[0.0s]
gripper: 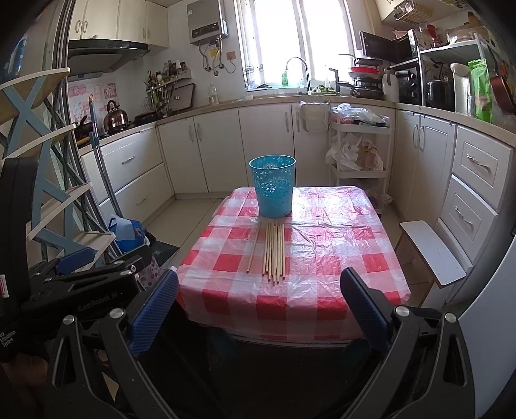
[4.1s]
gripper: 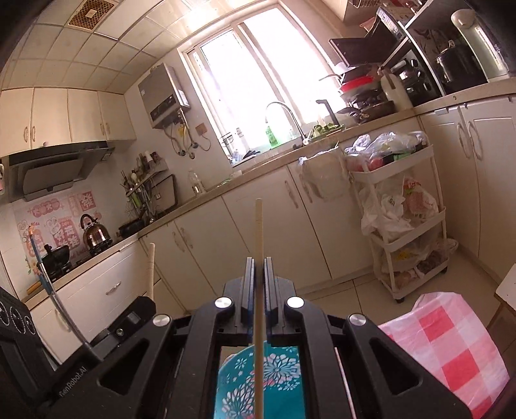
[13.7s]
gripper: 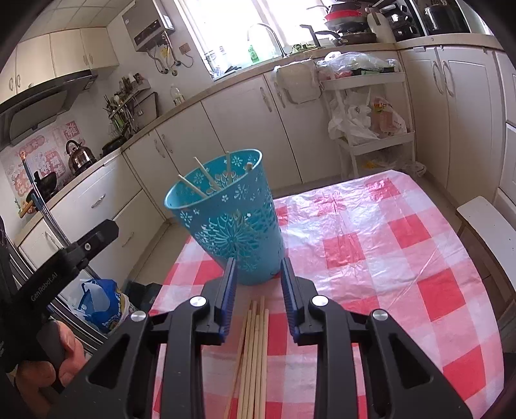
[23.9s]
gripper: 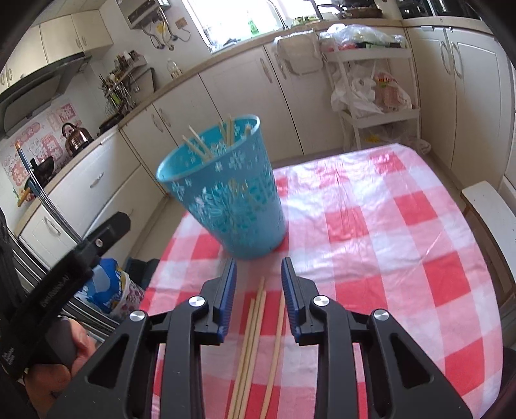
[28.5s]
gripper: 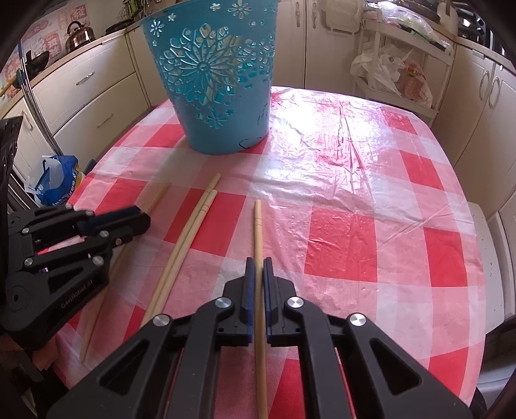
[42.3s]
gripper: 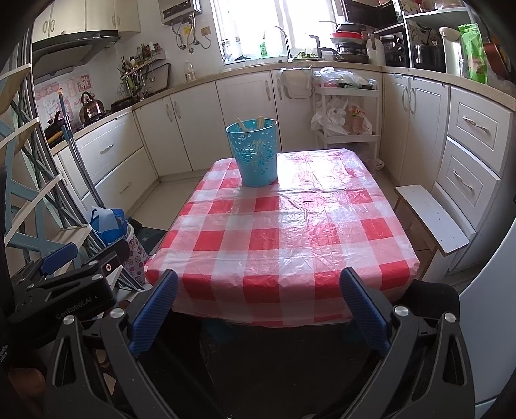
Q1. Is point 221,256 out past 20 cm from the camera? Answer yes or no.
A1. yes

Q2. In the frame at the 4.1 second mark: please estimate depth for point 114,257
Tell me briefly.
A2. 98 cm, roughly.

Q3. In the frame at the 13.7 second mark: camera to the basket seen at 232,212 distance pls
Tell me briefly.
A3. Maybe 19 cm.

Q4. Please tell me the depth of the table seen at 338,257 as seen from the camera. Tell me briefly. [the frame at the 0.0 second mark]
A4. Approximately 41 cm.

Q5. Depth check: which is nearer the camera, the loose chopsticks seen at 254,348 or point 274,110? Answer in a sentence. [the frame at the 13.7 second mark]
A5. The loose chopsticks seen at 254,348 are the nearer one.

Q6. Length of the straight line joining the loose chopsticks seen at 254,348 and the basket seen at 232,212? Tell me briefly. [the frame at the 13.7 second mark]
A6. About 16 cm, straight-line.

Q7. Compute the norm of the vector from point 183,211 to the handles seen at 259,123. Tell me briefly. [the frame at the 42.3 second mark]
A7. Around 31 cm.

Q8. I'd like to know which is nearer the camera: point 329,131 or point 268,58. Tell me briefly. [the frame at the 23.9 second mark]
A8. Closer: point 268,58

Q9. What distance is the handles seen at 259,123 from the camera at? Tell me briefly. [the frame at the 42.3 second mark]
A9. Looks like 50 cm.

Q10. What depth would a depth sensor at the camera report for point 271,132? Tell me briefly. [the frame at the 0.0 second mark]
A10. Estimated at 129 cm.

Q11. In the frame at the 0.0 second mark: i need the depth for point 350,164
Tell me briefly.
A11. Roughly 105 cm.

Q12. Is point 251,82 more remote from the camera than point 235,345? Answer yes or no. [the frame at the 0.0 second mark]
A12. yes

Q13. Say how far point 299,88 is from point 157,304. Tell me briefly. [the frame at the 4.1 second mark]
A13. Looks like 192 cm.

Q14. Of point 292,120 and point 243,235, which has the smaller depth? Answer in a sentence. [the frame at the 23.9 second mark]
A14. The closer one is point 243,235.

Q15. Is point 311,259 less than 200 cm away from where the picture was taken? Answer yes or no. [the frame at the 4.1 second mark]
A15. yes

